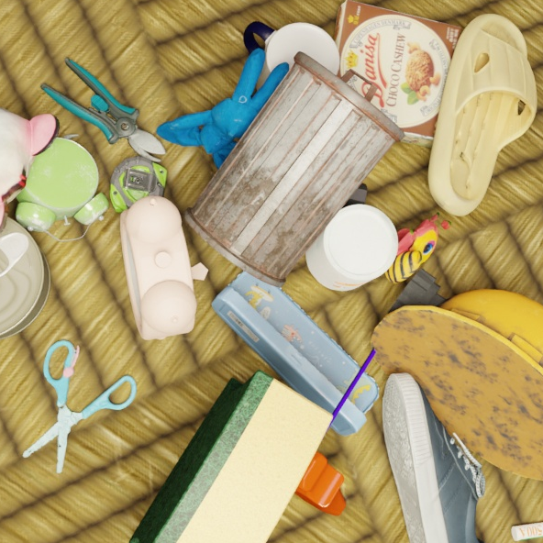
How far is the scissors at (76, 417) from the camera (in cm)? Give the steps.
Edge pixels: (78, 354), (22, 454)
True size parallel to the image plane ≈ 12.0 cm
Apparent size = √((78 − 22)² + (454 − 354)²) = 115 px
Focal length ≈ 840 px
Depth = focal length × true size / apparent size = 840 × 12.0 / 115 = 87.7 cm
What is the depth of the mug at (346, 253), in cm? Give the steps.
Edge pixels: (385, 213), (324, 287)
True size parallel to the image plane ≈ 10.3 cm
Apparent size = √((385 − 324)² + (287 − 213)²) = 96 px
Depth = focal length × true size / apparent size = 840 × 10.3 / 96 = 90.1 cm
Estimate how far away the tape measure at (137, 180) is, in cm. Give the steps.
Edge pixels: (110, 184), (165, 184)
True size parallel to the image plane ≈ 5.9 cm
Apparent size = 165 − 110 = 55 px
Depth = focal length × true size / apparent size = 840 × 5.9 / 55 = 90.1 cm
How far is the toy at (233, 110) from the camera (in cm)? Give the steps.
Edge pixels: (260, 48), (189, 146)
True size parallel to the image plane ≈ 12.7 cm
Apparent size = √((260 − 189)² + (146 − 48)²) = 121 px
Depth = focal length × true size / apparent size = 840 × 12.7 / 121 = 88.2 cm
